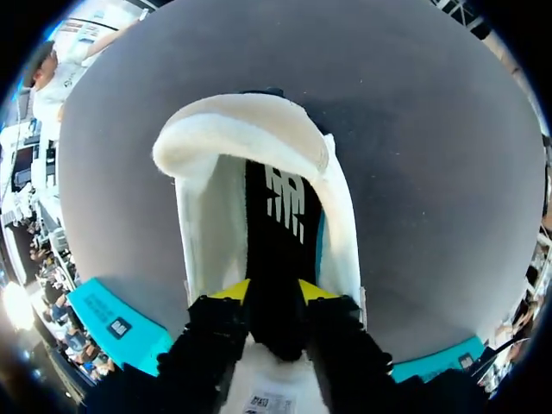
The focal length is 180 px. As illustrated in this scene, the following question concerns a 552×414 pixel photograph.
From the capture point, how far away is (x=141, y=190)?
0.191 metres

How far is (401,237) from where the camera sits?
0.146 metres

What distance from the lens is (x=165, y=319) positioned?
258 millimetres

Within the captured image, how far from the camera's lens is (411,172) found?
0.130m

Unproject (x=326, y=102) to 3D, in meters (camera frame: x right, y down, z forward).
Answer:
(0.044, -0.093, 0.131)

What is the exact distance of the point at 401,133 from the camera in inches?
4.85

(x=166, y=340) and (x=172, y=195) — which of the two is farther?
(x=166, y=340)

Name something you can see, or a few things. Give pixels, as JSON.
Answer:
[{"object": "shoe", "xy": [203, 233]}, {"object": "black insole", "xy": [279, 206]}]

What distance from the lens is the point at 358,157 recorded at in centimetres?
13.8

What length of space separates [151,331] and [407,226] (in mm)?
462

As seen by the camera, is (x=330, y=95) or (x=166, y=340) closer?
(x=330, y=95)

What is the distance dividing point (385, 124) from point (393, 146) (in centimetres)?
2.0

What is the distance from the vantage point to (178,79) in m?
0.147

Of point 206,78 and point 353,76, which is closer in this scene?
point 353,76

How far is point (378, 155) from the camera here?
5.26 inches

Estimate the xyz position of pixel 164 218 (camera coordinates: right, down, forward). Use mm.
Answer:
(-133, 9, 192)

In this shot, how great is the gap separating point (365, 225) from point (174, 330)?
373mm

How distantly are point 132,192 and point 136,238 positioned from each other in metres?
0.070
